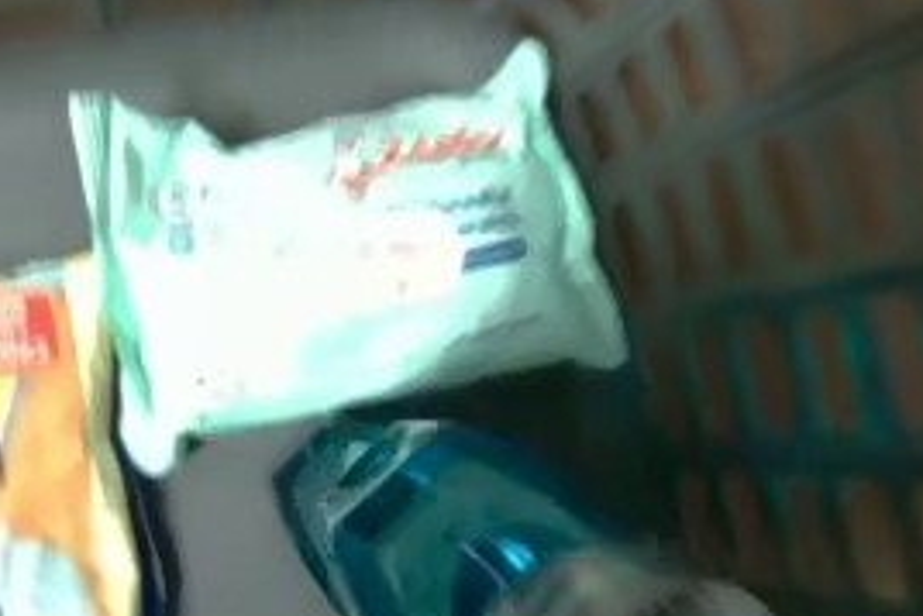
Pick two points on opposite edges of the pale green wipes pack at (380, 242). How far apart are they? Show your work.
True span ≈ 11.1 cm
Endpoints: (108, 285), (588, 210)
Span in pixels = sqrt((588 - 108)^2 + (285 - 210)^2) = 486 px
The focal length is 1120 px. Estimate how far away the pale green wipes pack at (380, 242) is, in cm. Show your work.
Depth = focal length * true span / span in pixels = 1120 * 11.1 / 486 = 25.6 cm
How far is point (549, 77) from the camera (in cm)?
27.7
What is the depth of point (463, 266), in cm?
25.8
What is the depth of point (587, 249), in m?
0.274
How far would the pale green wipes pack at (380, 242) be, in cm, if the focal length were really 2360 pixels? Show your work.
Depth = focal length * true span / span in pixels = 2360 * 11.1 / 486 = 53.9 cm
